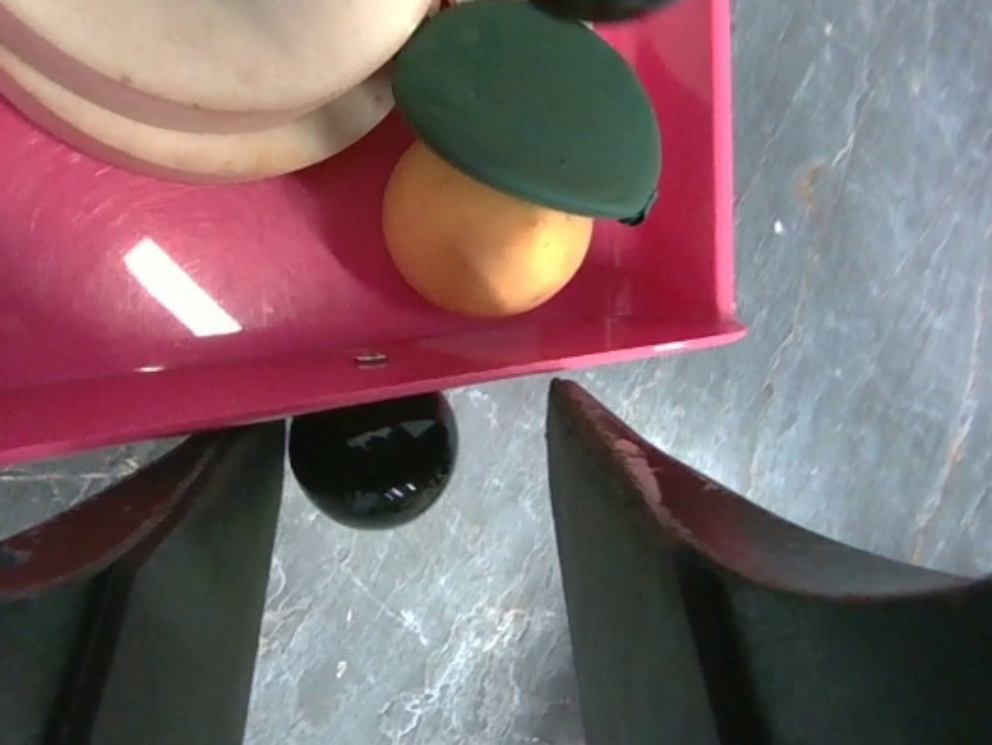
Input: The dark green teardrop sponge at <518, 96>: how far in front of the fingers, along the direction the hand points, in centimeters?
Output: 3.0 centimeters or so.
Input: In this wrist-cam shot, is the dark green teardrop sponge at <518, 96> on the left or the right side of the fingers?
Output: Should be right.
